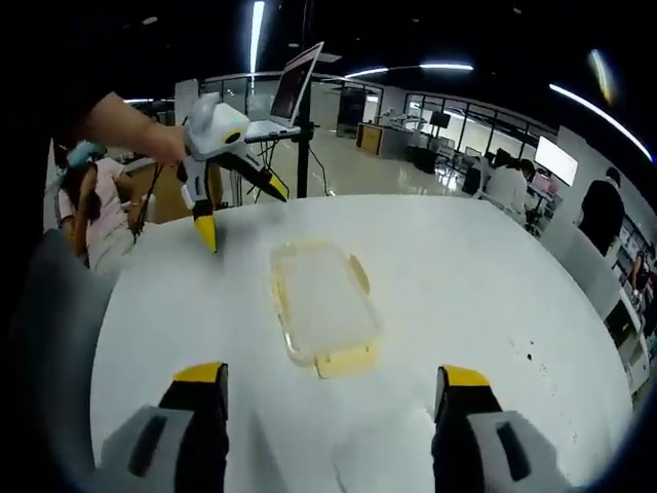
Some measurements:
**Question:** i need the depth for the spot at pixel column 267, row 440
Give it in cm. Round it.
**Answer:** about 13 centimeters

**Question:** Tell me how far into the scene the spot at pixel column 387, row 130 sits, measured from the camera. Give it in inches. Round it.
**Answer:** about 147 inches

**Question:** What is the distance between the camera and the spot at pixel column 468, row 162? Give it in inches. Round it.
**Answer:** about 136 inches

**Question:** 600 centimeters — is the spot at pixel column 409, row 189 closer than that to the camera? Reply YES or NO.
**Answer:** YES

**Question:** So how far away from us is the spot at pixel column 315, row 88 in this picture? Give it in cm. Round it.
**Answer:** about 447 centimeters

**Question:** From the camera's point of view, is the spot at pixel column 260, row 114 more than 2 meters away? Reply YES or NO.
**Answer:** YES

